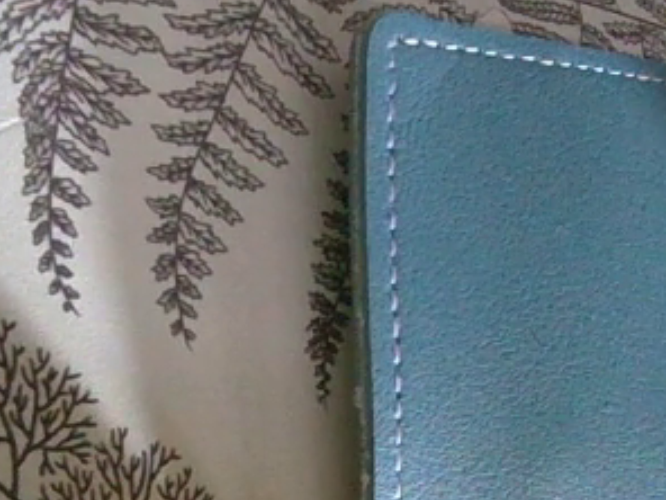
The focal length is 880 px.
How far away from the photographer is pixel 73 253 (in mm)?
87

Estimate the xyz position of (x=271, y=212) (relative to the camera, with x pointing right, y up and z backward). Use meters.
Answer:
(-0.007, 0.004, -0.099)

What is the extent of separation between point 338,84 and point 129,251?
3.3 centimetres

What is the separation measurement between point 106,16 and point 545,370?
6.4 cm

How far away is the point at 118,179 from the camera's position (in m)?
0.090

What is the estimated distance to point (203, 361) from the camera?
0.305 feet

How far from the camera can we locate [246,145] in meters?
0.098

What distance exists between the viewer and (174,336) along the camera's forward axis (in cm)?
9.2

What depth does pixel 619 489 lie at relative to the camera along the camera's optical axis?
0.364 feet

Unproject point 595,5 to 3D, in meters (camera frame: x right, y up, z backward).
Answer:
(0.038, 0.036, -0.130)

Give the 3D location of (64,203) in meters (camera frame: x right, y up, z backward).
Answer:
(-0.026, 0.004, -0.087)

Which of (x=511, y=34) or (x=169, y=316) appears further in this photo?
(x=511, y=34)

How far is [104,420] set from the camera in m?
0.087

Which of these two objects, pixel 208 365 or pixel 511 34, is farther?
pixel 511 34

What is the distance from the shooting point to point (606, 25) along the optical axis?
0.131 metres

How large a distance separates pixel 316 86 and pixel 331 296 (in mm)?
24

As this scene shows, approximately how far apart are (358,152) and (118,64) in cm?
2.7

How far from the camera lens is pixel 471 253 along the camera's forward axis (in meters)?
0.103

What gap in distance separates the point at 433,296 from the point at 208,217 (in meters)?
0.027
